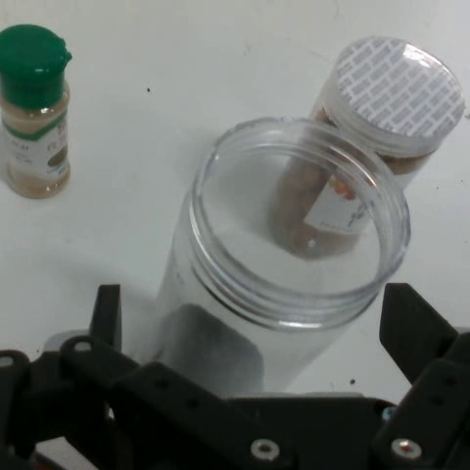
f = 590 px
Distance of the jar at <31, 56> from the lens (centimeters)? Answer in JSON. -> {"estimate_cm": 28.7}
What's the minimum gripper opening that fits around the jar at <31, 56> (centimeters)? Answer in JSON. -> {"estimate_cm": 3.3}
